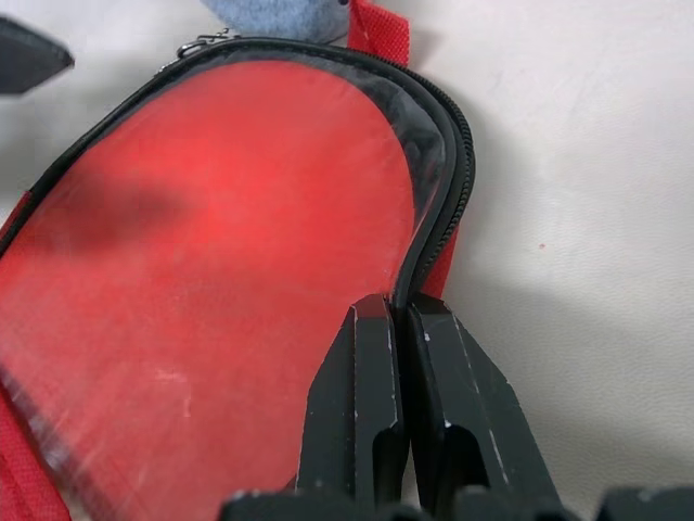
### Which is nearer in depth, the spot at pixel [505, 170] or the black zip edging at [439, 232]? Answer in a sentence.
Looking at the spot at pixel [505, 170] and the black zip edging at [439, 232], the camera sits closer to the black zip edging at [439, 232].

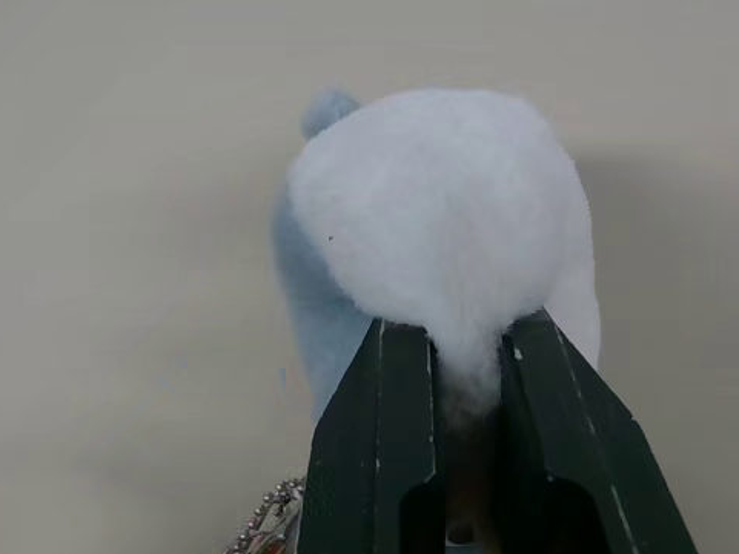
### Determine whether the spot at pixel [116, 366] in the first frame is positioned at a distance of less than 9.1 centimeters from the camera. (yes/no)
no

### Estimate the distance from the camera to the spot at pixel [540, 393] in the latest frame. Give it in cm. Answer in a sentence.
The depth of the spot at pixel [540, 393] in the latest frame is 6.6 centimeters.

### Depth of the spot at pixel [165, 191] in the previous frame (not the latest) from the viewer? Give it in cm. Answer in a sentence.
The spot at pixel [165, 191] in the previous frame (not the latest) appears at a camera distance of 14.9 centimeters.

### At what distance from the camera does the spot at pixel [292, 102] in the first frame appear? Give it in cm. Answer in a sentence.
The depth of the spot at pixel [292, 102] in the first frame is 14.3 centimeters.

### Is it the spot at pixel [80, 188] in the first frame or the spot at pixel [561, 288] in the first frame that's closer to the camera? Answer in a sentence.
The nearer to the camera, of the spot at pixel [80, 188] in the first frame and the spot at pixel [561, 288] in the first frame, is the spot at pixel [561, 288] in the first frame.

